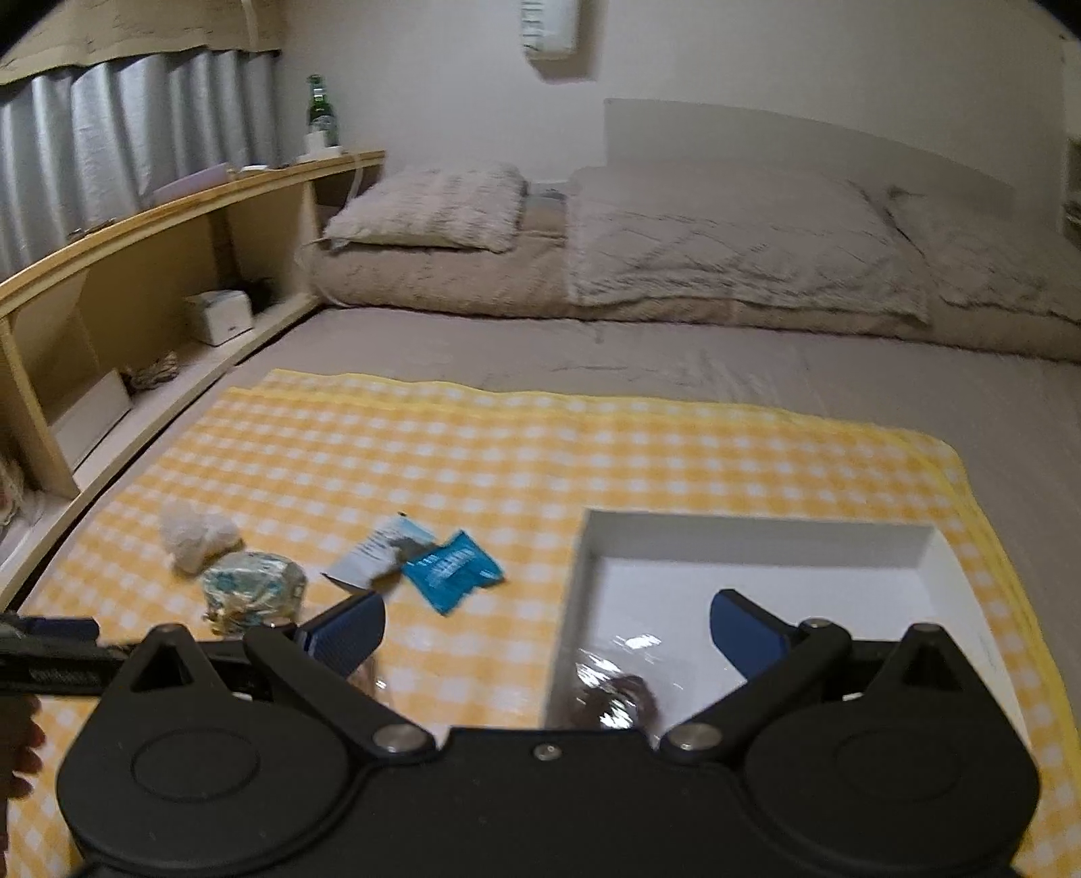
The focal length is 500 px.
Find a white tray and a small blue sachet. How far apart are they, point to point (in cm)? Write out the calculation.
White tray: at (647, 574), depth ≈ 39.9 cm
Small blue sachet: at (444, 574), depth ≈ 39.7 cm
Gap across the image ≈ 16.5 cm
Depth gap = 39.9 - 39.7 = 0.2 cm
Total distance = sqrt(gap across the image^2 + depth gap^2) = sqrt(16.5^2 + 0.2^2) = 16.5 cm
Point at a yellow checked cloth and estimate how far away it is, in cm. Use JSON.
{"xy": [309, 461], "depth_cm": 53.7}
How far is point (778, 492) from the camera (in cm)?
47.3
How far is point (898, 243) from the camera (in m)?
0.792
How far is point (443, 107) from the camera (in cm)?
99.4
